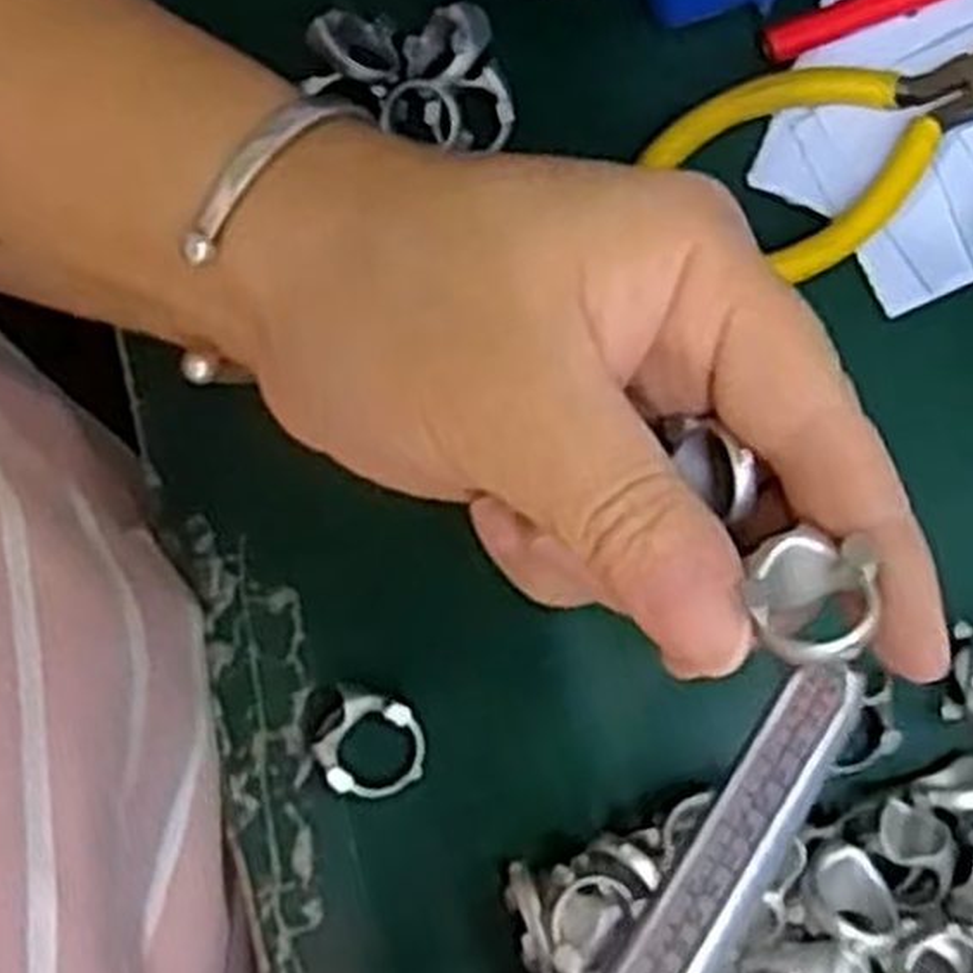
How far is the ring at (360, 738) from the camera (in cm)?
29.1
